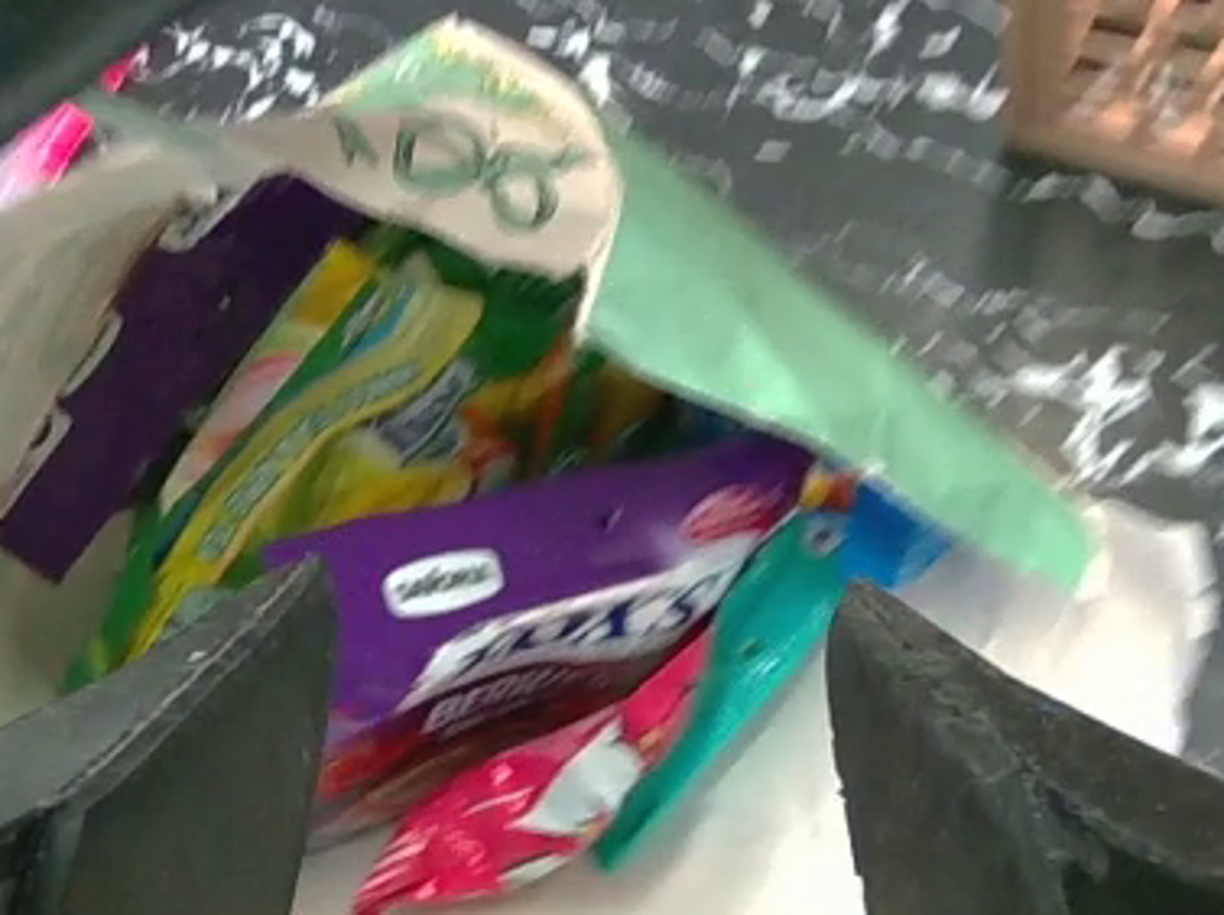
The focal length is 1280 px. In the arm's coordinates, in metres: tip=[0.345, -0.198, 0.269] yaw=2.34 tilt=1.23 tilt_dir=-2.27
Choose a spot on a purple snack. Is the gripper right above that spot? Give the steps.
Purple snack: at (219, 270)
Spot straight below the gripper: (828, 787)
Offset right in the picture ≈ -0.120 m
Offset up in the picture ≈ 0.111 m
Picture right, in the arm's axes = (cos(yaw), sin(yaw)) = (cos(2.34), sin(2.34)) = (-0.696, 0.718)
Picture up, in the arm's axes = (-sin(yaw), cos(yaw)) = (-0.718, -0.696)
Move = offset right × picture right + offset up × picture up = -0.120 × (-0.696, 0.718) + 0.111 × (-0.718, -0.696) = (0.004, -0.163) m
Goal = tip + move = (0.345, -0.198) + (0.004, -0.163) = (0.349, -0.361) m
Distance to move = √(0.004² + (-0.163)²) = 0.163 m
Lined up (within 0.02 m)? 0.163 ≥ 0.02, so no
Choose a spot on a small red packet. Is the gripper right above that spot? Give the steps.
Small red packet: at (530, 806)
Spot straight below the gripper: (828, 787)
Offset right in the picture ≈ -0.046 m
Offset up in the picture ≈ -0.013 m
Picture right, in the arm's axes = (cos(yaw), sin(yaw)) = (cos(2.34), sin(2.34)) = (-0.696, 0.718)
Picture up, in the arm's axes = (-sin(yaw), cos(yaw)) = (-0.718, -0.696)
Move = offset right × picture right + offset up × picture up = -0.046 × (-0.696, 0.718) + (-0.013) × (-0.718, -0.696) = (0.041, -0.024) m
Goal = tip + move = (0.345, -0.198) + (0.041, -0.024) = (0.386, -0.222) m
Distance to move = √(0.041² + (-0.024)²) = 0.048 m
Lined up (within 0.02 m)? 0.048 ≥ 0.02, so no
